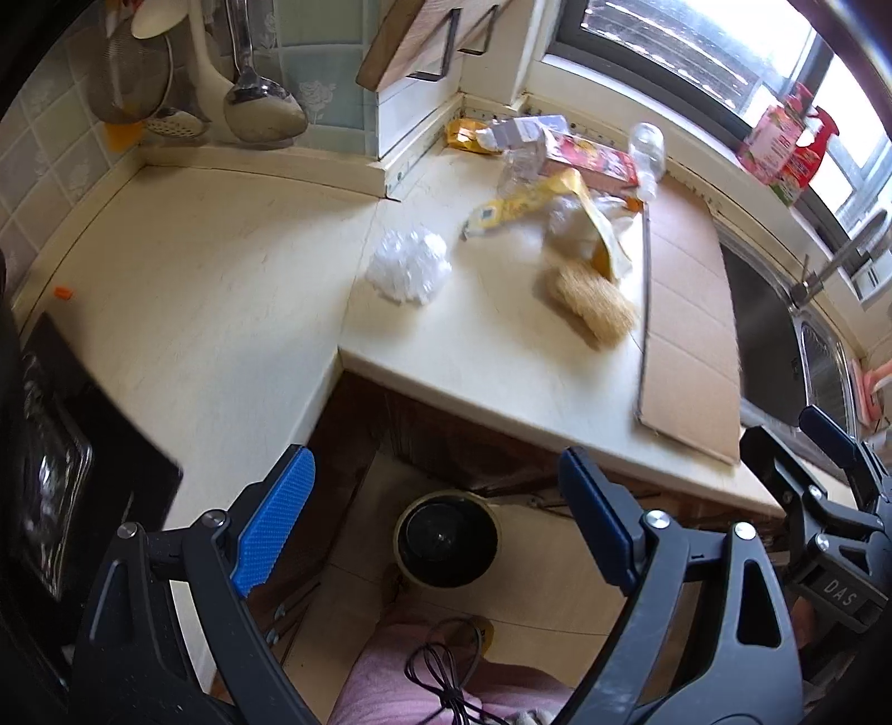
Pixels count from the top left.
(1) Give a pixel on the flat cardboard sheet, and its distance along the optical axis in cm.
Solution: 689,335, 36.5 centimetres
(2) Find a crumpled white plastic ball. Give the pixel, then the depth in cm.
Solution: 408,265, 31.3 centimetres
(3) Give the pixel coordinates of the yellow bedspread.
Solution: This image doesn't seem to have a yellow bedspread in it.
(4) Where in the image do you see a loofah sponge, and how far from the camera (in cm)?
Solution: 592,304, 32.7 centimetres
